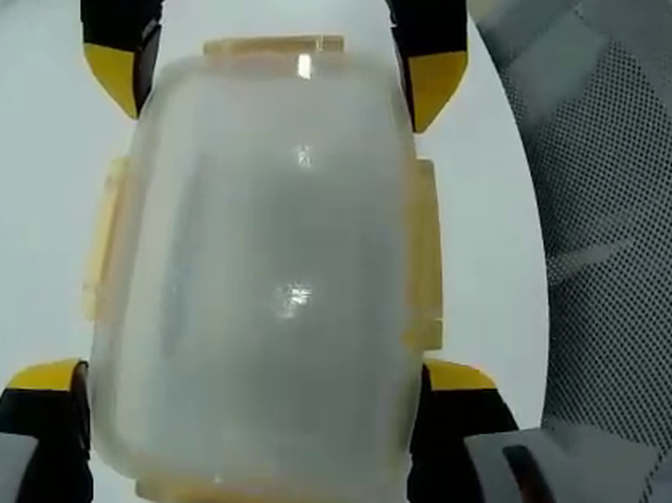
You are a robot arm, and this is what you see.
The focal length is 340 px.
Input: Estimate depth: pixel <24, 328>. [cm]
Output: 15.0 cm
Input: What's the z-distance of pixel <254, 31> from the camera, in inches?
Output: 8.4 in
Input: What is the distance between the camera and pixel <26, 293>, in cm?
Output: 15.5 cm
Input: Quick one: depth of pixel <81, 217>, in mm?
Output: 171 mm
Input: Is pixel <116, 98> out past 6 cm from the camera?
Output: yes
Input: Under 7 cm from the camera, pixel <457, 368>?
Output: no
